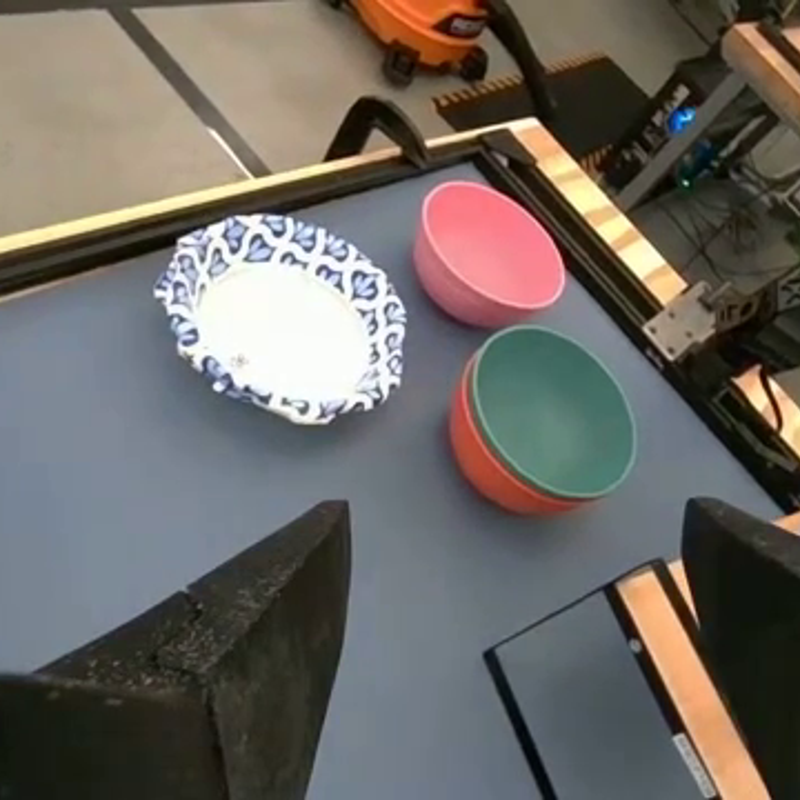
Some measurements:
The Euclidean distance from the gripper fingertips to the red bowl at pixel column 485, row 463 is 43.0 centimetres.
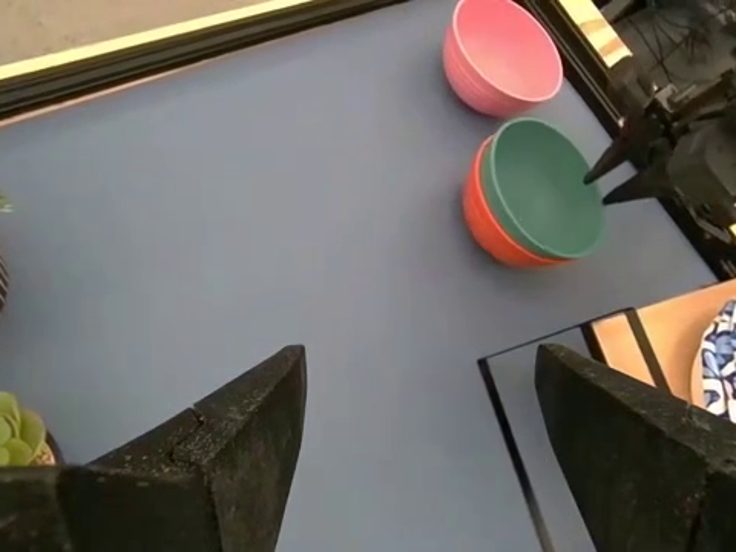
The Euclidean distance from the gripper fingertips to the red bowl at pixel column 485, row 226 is 40.7 centimetres.
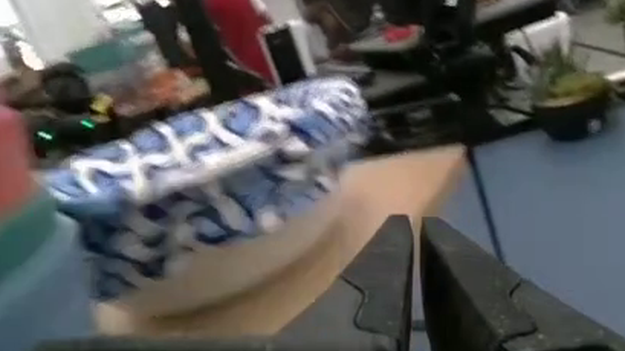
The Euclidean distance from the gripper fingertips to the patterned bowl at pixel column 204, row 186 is 10.4 centimetres.
